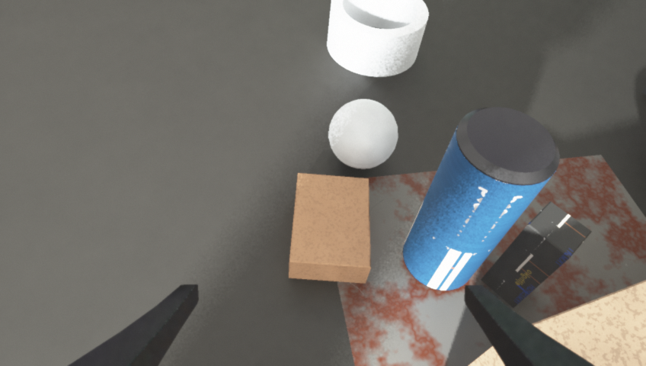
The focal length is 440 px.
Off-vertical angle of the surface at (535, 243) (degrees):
0
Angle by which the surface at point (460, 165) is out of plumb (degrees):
0
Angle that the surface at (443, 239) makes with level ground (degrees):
90
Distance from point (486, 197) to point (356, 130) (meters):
0.134
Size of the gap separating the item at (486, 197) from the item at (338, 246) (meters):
0.028
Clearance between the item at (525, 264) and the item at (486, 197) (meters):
0.007
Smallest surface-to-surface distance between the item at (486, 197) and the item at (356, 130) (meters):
0.057
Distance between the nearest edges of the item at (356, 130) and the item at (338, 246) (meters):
0.015
